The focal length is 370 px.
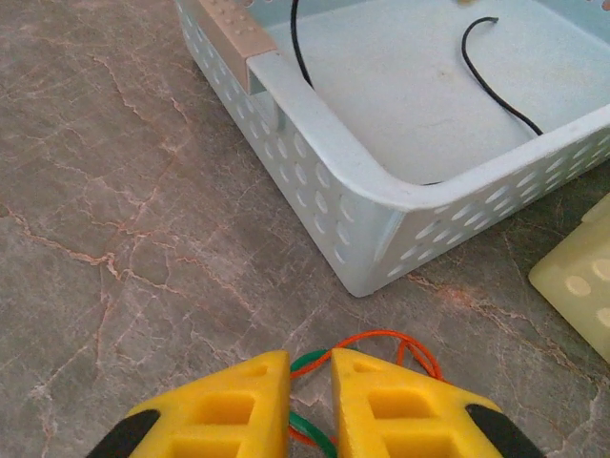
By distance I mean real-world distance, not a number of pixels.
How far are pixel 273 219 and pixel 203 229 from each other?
3.2cm

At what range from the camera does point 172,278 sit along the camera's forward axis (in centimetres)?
15.7

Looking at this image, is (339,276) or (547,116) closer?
(339,276)

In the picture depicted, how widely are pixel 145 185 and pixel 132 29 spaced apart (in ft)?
0.448

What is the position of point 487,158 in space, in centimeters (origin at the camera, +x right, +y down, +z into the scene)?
(9.6, -3.6, 19.9)

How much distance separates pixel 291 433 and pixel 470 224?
0.098 metres

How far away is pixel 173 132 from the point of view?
0.659 ft

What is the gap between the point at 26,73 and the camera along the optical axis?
21.9 cm

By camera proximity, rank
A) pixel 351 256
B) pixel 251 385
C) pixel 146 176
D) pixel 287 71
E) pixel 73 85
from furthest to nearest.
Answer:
pixel 73 85, pixel 146 176, pixel 351 256, pixel 287 71, pixel 251 385

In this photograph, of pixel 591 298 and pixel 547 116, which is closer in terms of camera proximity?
pixel 591 298

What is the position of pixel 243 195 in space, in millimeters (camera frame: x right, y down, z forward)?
(-32, -15, 181)

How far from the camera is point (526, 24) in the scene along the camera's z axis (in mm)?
271

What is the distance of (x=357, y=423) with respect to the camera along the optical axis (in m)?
0.061

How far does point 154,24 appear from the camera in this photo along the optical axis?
25.2 centimetres

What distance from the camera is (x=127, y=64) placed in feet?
0.750

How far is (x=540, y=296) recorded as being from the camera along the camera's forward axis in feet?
0.530

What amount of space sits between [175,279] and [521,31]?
28.6 cm

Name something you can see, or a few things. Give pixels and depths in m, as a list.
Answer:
- table (114, 239): 0.165 m
